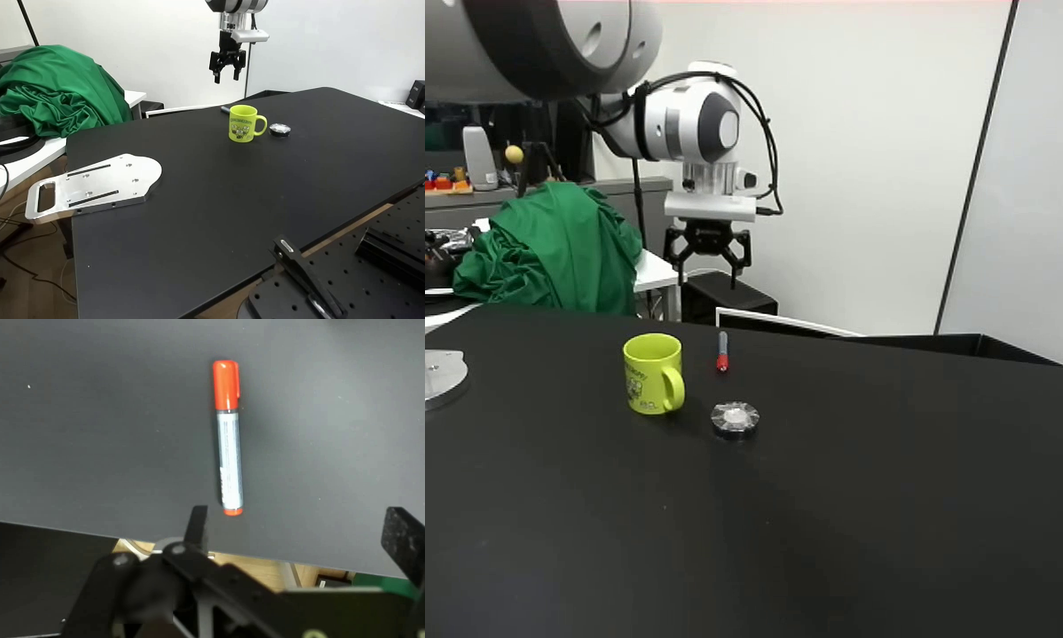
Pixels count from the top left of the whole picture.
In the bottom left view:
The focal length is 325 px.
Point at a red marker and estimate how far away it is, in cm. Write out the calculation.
Pixel: (230, 456)
Opposite edges: (225, 360), (233, 515)
Span in pixels = √((233 − 225)² + (515 − 360)²) = 155 px
Actual span ≈ 13.1 cm
Depth = focal length × actual span ÷ span in pixels = 325 × 13.1 ÷ 155 = 27.5 cm
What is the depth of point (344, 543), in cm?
32.5
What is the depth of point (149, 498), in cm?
29.8
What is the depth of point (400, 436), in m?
0.287
